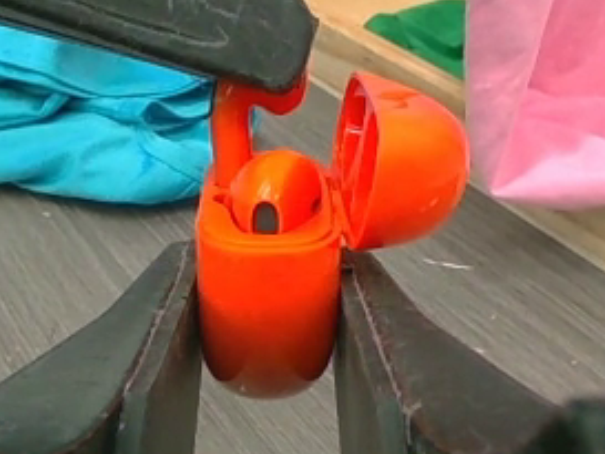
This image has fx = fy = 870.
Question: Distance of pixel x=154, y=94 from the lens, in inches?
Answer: 21.7 inches

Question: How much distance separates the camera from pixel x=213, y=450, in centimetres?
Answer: 35.9 centimetres

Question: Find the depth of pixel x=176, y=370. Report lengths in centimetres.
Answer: 10.8 centimetres

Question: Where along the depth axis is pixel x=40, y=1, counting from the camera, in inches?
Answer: 4.7 inches

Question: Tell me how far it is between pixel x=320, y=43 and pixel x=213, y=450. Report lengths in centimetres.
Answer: 31.2 centimetres

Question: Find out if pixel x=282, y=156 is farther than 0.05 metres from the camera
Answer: yes

